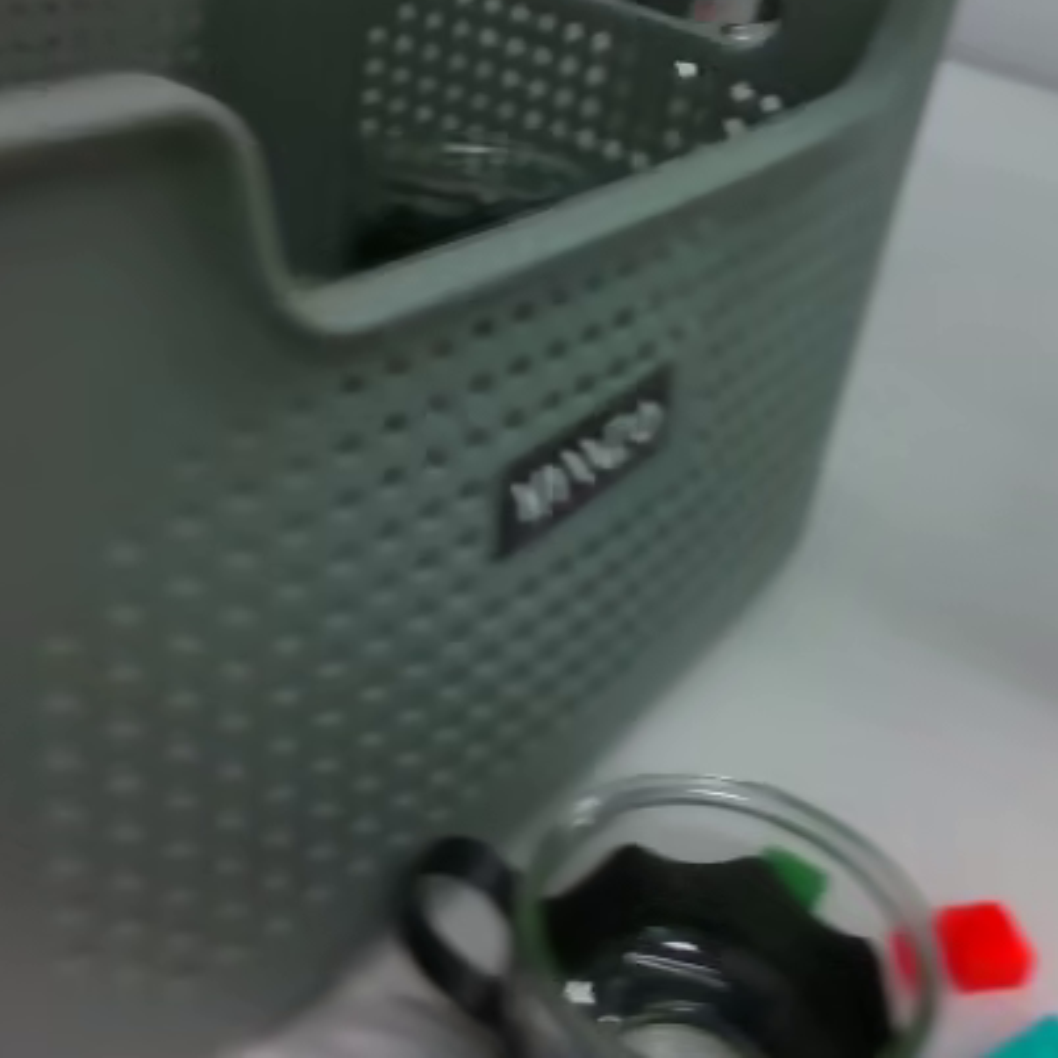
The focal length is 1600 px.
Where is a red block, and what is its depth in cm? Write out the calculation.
Location: (982, 940)
Edge pixels: (979, 903), (990, 989)
Apparent size = √((990 − 979)² + (989 − 903)²) = 87 px
True size ≈ 1.8 cm
Distance = focal length × true size / apparent size = 1600 × 1.8 / 87 = 33.1 cm
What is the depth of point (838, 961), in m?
0.298
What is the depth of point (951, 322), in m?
0.620
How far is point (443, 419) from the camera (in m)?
0.258
